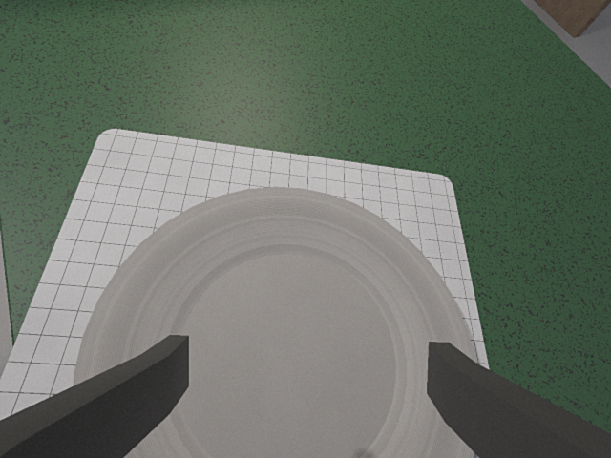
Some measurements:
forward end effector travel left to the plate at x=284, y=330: 12.4 cm
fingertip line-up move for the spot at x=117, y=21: Left by 20.3 cm, up by 25.5 cm
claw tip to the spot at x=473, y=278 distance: 23.0 cm
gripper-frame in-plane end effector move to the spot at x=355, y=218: Right by 3.8 cm, up by 4.9 cm
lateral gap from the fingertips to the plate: Left by 1.7 cm
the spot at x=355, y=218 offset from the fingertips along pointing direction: 17.3 cm
